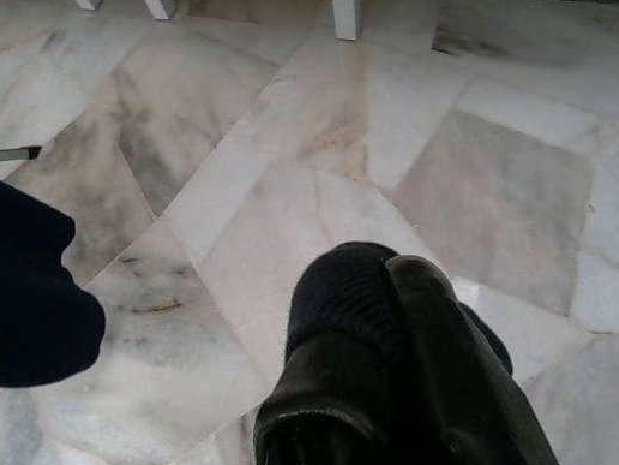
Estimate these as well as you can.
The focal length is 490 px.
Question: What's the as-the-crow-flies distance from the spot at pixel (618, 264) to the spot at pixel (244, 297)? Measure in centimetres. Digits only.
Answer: 55.5

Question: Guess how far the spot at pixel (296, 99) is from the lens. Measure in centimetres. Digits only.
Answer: 89.6

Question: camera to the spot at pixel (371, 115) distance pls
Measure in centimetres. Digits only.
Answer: 85.9

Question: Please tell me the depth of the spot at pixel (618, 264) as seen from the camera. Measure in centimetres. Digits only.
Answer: 70.5

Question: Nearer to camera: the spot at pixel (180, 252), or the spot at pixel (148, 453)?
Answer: spot at pixel (148, 453)

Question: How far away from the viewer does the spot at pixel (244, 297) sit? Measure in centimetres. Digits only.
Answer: 77.3

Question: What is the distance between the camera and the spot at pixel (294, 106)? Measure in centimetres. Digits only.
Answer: 89.1

